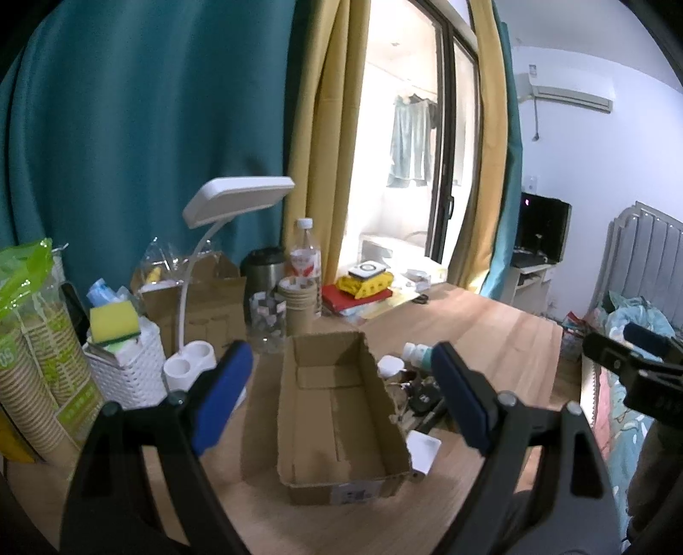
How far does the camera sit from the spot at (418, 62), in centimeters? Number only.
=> 145.6
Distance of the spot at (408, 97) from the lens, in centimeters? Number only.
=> 168.3
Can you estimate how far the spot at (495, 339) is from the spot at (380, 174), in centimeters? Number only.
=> 186.9
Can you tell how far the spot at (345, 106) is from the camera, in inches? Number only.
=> 19.8
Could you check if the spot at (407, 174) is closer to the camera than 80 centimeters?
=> Nope.
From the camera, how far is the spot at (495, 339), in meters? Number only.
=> 0.517
